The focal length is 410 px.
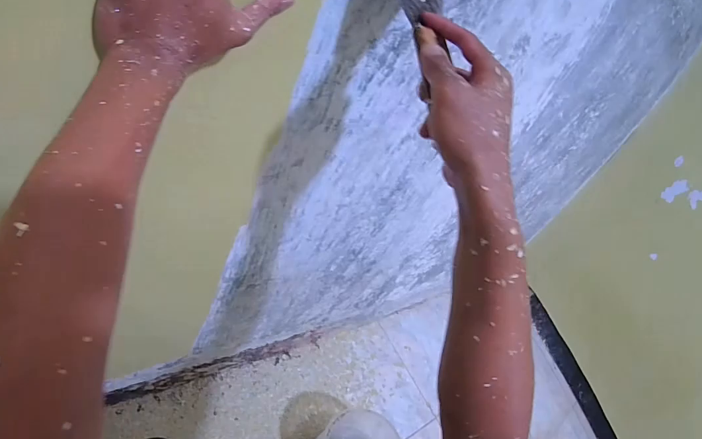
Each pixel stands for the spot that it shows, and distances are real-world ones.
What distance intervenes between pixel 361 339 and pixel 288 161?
2.840 feet

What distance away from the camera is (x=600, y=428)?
143.1cm

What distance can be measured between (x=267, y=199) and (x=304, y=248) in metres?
0.172

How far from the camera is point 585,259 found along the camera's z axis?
1.559 m

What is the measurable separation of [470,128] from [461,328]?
15.2 centimetres

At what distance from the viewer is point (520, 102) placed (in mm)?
664

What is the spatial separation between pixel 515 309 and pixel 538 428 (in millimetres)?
1373

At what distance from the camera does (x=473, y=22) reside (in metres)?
0.441

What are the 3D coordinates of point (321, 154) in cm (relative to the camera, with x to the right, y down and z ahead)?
(-3.6, -8.1, 50.2)

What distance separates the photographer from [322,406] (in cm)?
100.6

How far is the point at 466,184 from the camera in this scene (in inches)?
10.79

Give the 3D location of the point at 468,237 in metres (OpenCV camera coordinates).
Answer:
(0.088, 0.011, 0.292)

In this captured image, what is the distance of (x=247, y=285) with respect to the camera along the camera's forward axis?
65.5 centimetres

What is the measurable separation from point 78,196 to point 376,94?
0.371 metres

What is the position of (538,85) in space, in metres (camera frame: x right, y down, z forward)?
(0.344, -0.251, 0.653)

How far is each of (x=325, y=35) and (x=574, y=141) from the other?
0.895 meters

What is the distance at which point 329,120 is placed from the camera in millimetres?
457

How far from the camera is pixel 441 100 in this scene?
26.5 cm
